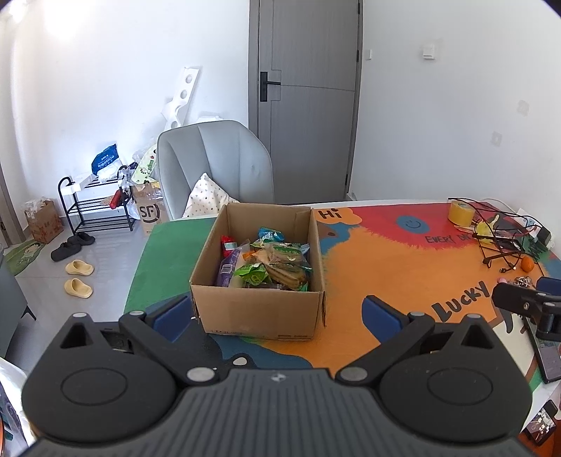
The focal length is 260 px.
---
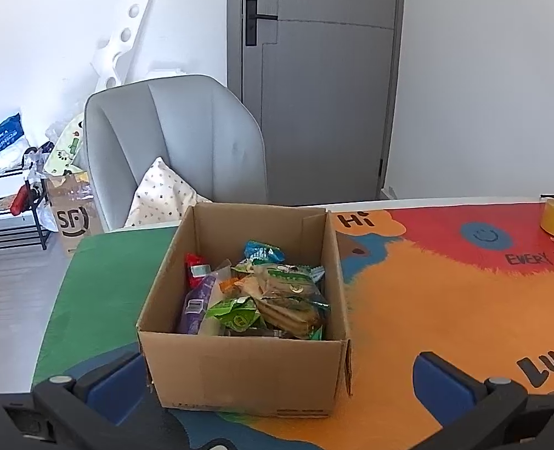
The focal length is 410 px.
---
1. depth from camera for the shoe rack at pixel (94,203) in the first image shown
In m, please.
1.776
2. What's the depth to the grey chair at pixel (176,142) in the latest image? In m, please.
0.953
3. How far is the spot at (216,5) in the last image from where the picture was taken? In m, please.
1.634
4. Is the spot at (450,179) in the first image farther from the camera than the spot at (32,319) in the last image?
no
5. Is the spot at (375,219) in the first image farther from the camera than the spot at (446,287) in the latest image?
yes
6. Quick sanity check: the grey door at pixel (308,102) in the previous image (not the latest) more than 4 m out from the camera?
no
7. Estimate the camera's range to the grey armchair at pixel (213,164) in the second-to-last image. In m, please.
0.939
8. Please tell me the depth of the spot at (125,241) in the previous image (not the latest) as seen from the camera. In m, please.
1.717
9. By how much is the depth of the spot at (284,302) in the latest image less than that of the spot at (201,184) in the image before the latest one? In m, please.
0.517
